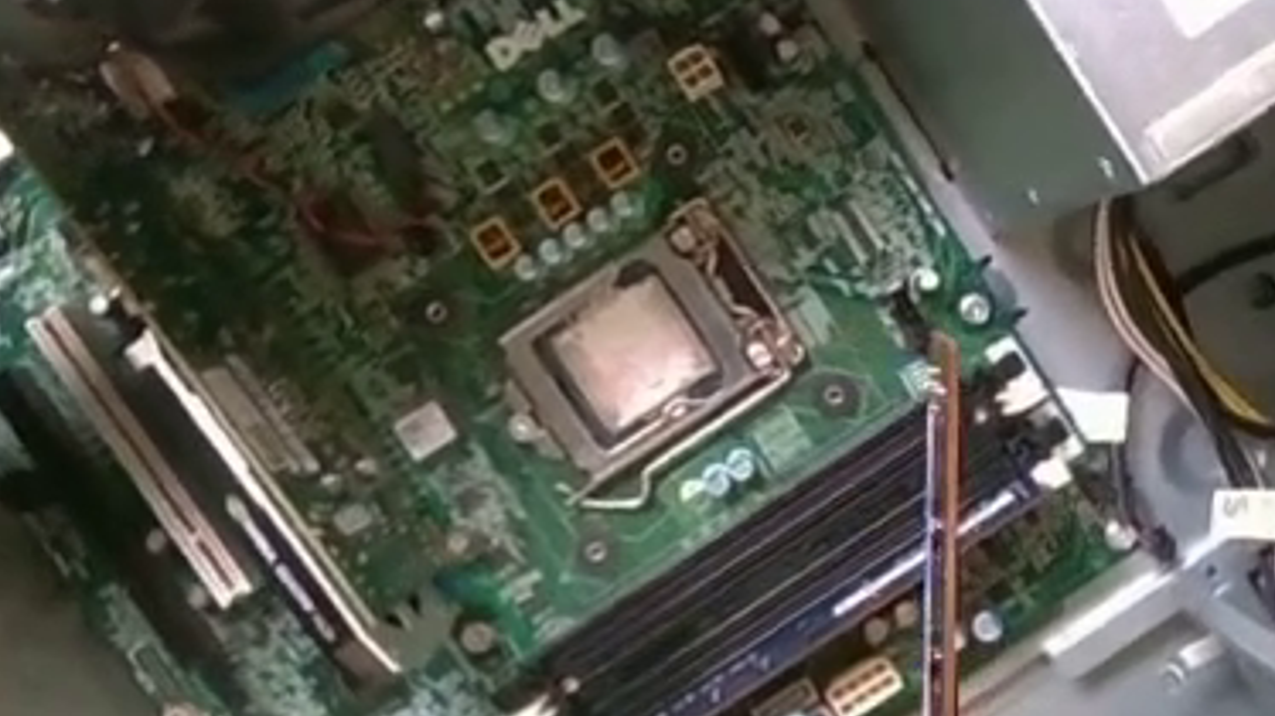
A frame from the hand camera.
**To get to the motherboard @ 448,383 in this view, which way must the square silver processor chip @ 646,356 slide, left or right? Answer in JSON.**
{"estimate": "left"}

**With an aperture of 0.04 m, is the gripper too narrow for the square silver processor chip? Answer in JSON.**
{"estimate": true}

